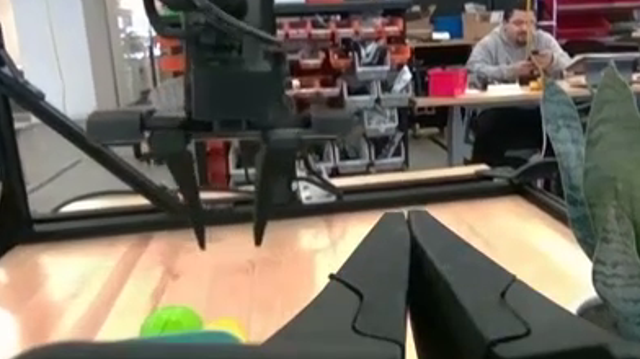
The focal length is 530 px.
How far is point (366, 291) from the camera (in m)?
0.069
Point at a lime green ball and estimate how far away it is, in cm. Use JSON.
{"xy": [170, 320], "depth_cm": 43.3}
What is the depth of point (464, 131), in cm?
323.6
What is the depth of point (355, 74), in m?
2.685
